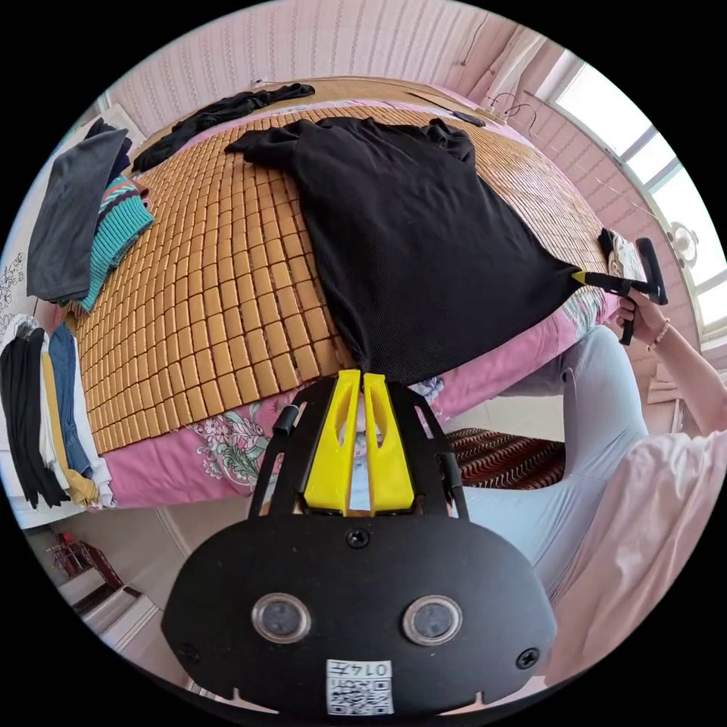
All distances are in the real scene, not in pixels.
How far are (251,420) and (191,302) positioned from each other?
0.18m

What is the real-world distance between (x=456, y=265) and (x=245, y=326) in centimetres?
29.7

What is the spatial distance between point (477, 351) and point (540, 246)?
1.071 ft

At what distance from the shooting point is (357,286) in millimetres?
250

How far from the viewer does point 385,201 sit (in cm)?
27.7

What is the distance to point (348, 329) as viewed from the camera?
236mm

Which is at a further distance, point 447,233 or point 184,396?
point 447,233

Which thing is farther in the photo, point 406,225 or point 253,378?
point 406,225

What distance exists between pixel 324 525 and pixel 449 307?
27.5cm

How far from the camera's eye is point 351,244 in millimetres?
256

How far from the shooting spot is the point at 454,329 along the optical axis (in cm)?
25.9

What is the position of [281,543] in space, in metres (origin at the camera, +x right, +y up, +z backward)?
(-0.023, -0.045, -0.042)

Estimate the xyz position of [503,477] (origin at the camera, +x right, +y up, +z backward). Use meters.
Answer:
(0.275, -0.214, -0.345)

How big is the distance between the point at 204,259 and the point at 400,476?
1.188ft

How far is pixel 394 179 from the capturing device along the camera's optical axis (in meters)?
0.29

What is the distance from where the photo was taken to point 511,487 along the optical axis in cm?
30.8

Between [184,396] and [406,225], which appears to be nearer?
[184,396]

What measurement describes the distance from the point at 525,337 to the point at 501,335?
0.06 m

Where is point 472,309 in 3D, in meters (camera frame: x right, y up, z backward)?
(0.145, 0.084, -0.266)

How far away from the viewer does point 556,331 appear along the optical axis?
0.30 metres

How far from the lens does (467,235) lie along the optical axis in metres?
0.29
